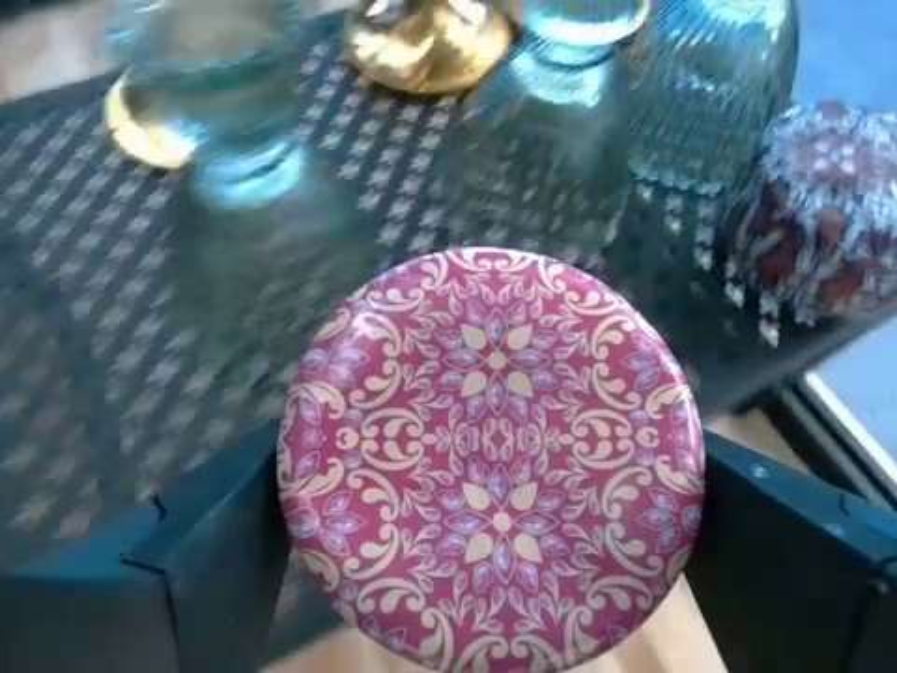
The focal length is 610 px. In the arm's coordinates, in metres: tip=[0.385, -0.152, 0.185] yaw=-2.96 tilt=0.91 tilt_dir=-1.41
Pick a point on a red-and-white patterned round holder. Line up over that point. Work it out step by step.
Red-and-white patterned round holder: at (490, 455)
Spot straight below the gripper: (488, 441)
Gap right in the picture ≈ -0.002 m
Gap up in the picture ≈ -0.011 m
Picture right, in the arm's axes = (cos(yaw), sin(yaw)) = (cos(-2.96), sin(-2.96)) = (-0.984, -0.181)
Picture up, in the arm's axes = (-sin(yaw), cos(yaw)) = (0.181, -0.984)
Move = gap right * picture right + gap up * picture up = -0.002 * (-0.984, -0.181) + (-0.011) * (0.181, -0.984) = (0.000, 0.011) m
Target = tip + move = (0.385, -0.152) + (0.000, 0.011) = (0.385, -0.141) m
Distance to move = sqrt(0.000^2 + 0.011^2) = 0.011 m
Lined up to begin with (within 0.02 m)? 0.011 < 0.02, so yes
